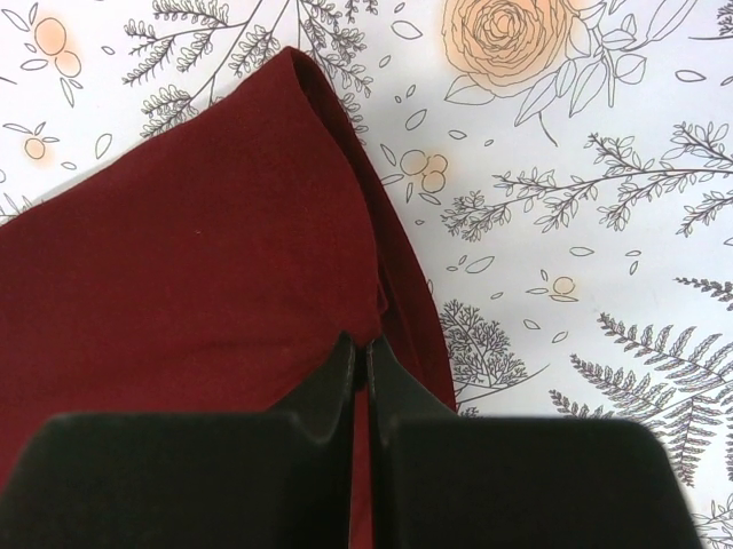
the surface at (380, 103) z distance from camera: 153 mm
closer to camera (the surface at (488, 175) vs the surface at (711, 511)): The surface at (488, 175)
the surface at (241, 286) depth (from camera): 175 mm
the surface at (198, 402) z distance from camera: 190 mm
